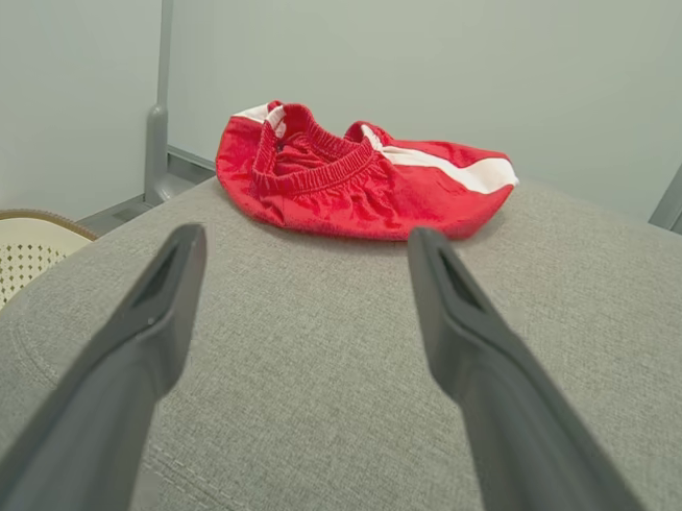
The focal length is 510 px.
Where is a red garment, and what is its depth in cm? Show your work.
Pixel: (367, 186)
Opposite edges: (219, 148), (492, 215)
Size in the image = √((492 - 219)² + (215 - 148)²) = 281 px
True size ≈ 22.0 cm
Depth = focal length · true size / size in the image = 510 · 22.0 / 281 = 39.9 cm
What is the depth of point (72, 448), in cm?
6.2
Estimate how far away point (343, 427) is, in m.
0.242
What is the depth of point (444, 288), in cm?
8.5
